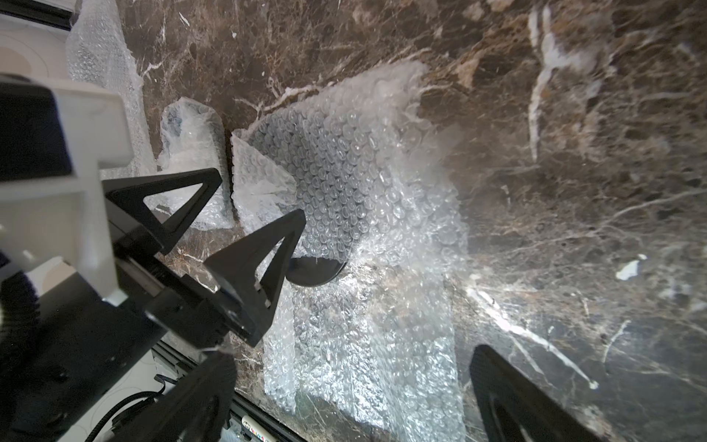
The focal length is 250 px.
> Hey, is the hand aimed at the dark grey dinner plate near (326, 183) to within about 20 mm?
No
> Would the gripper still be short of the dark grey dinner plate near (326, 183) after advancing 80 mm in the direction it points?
Yes
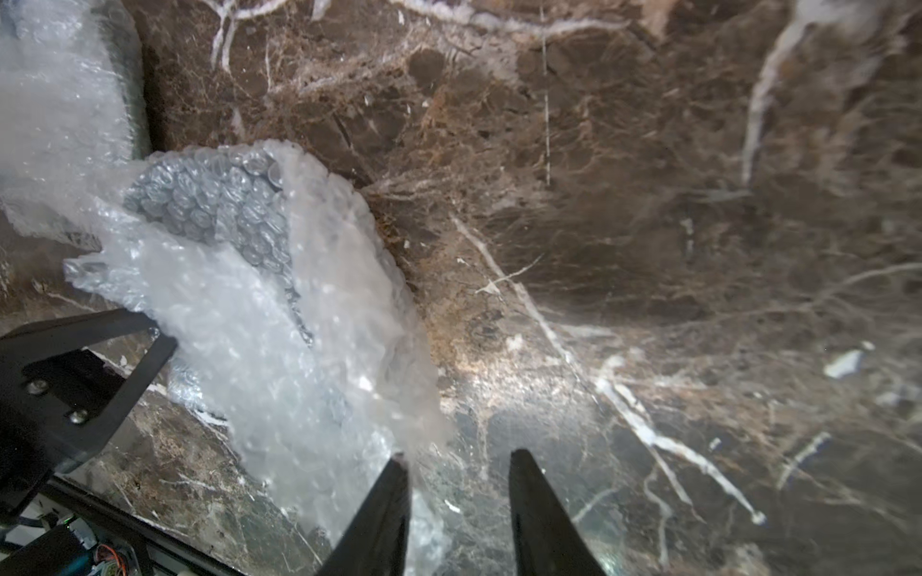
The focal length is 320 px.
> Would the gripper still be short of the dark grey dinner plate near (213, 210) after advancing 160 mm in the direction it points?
No
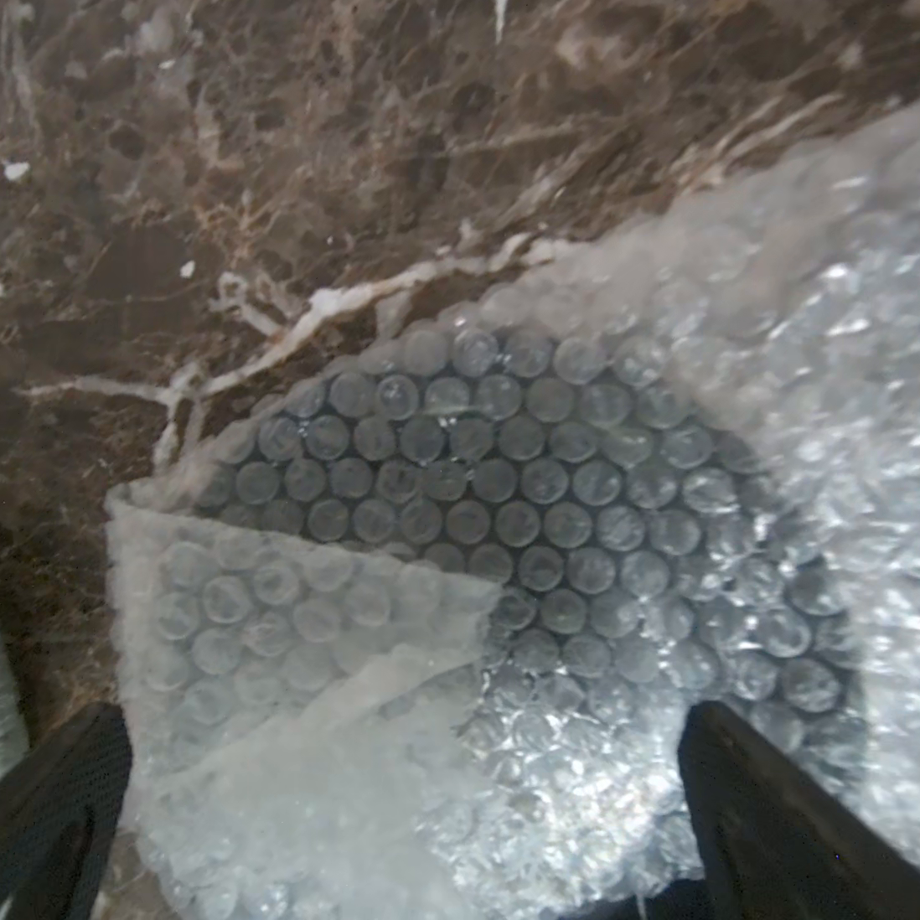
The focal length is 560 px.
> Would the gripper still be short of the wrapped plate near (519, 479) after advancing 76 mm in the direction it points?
No
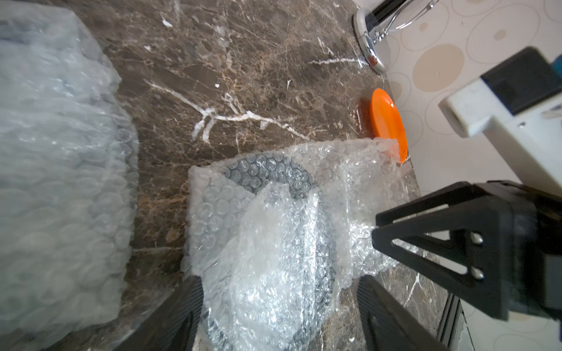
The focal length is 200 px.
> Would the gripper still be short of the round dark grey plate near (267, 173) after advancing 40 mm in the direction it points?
Yes
